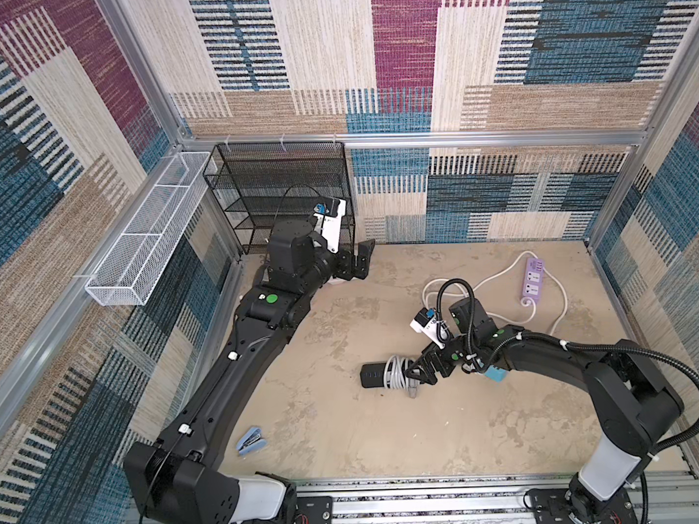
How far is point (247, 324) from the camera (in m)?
0.50
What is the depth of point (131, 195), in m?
0.79
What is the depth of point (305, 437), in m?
0.86
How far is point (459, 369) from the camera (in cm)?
82.3
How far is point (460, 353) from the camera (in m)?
0.78
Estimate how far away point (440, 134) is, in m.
0.97
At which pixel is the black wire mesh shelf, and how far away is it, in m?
(261, 188), 1.102 m
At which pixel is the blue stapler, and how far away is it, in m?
(253, 441), 0.823 m
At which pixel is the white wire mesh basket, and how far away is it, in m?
(131, 270), 0.720 m
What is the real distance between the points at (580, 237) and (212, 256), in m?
1.19
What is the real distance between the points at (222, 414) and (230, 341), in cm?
9.6
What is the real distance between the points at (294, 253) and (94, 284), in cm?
40.3
